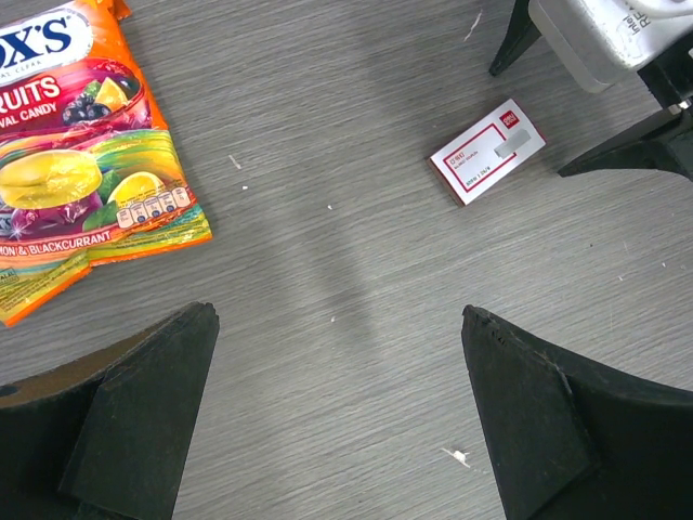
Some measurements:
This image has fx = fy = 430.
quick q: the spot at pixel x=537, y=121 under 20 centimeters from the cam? no
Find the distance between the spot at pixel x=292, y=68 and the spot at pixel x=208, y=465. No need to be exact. The distance separating the spot at pixel x=292, y=68 and the spot at pixel x=208, y=465 is roughly 26 centimeters.
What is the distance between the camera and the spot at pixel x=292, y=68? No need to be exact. The spot at pixel x=292, y=68 sits 28 centimeters from the camera.
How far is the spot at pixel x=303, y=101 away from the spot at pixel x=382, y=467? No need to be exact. The distance separating the spot at pixel x=303, y=101 and the spot at pixel x=382, y=467 is roughly 25 centimeters.
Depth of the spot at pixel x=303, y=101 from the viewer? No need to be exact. The spot at pixel x=303, y=101 has a depth from the camera of 28 centimeters.
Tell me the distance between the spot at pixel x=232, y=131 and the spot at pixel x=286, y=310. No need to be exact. As the crow flies, the spot at pixel x=232, y=131 to the spot at pixel x=286, y=310 is 12 centimeters.
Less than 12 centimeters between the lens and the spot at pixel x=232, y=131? no
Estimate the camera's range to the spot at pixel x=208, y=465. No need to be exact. The camera sees the spot at pixel x=208, y=465 at a depth of 27 centimeters.
